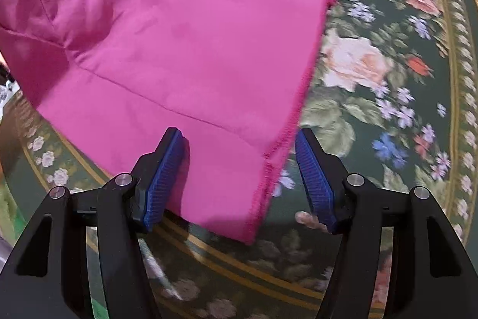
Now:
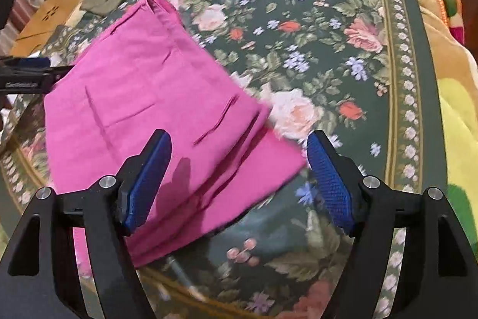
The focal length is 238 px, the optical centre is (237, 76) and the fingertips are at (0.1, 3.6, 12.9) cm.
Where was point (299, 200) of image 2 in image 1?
[376, 153]
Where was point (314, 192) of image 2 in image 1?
[390, 147]
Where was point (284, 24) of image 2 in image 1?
out of view
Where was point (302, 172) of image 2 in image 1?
[378, 123]
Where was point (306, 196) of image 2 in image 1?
[382, 150]
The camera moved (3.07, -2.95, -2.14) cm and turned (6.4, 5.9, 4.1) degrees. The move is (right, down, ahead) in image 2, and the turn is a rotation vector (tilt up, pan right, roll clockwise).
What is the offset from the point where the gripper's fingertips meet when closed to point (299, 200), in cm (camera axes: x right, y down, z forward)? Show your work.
In image 1: (376, 153)
Lens distortion: too large to triangulate
Depth by eye ≈ 13.8 cm
Right of the camera ≈ 4.1 cm
Down from the camera ≈ 8.2 cm
Offset = (right, down, depth) − fingertips = (4.1, 8.2, 13.8) − (0.1, 3.6, 12.9) = (4.0, 4.6, 0.9) cm
Between the fingers? no
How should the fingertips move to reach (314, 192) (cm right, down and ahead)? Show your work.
In image 1: (390, 147)
Lens distortion: too large to triangulate
Depth by eye ≈ 14.0 cm
Right of the camera ≈ 5.1 cm
Down from the camera ≈ 7.8 cm
Offset = (right, down, depth) − fingertips = (5.1, 7.8, 14.0) − (0.1, 3.6, 12.9) = (5.0, 4.2, 1.1) cm
Between the fingers? no
